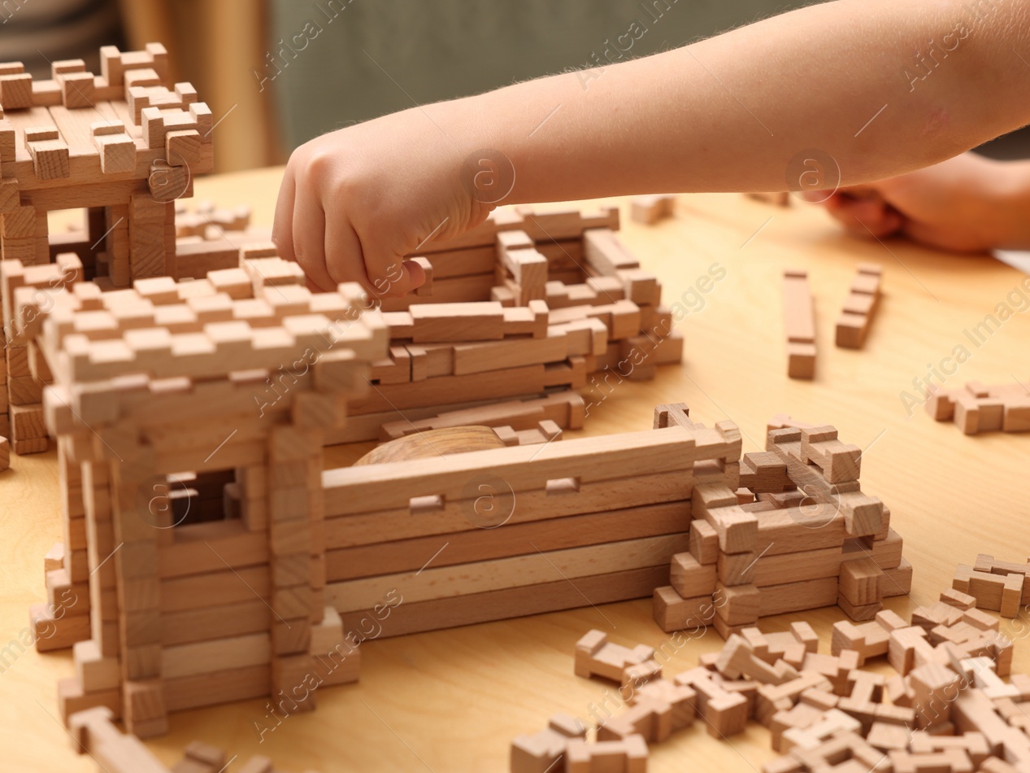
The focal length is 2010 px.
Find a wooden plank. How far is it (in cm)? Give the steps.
Position in the image: (510, 509)
Endpoints: (325, 535), (700, 480)
Apparent size = √((700 - 325)² + (535 - 480)²) = 379 px
True size ≈ 14.5 cm
Depth = focal length × true size / apparent size = 2010 × 14.5 / 379 = 76.9 cm
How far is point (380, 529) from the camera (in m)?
0.753
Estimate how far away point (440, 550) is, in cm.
76.6
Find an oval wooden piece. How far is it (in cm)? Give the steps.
Position in the image: (433, 444)
Endpoints: (353, 464), (496, 434)
Apparent size = √((496 - 353)² + (464 - 434)²) = 146 px
True size ≈ 6.0 cm
Depth = focal length × true size / apparent size = 2010 × 6.0 / 146 = 82.6 cm
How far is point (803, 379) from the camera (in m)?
0.978
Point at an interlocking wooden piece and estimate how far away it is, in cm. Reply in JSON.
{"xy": [1029, 406], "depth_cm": 93.4}
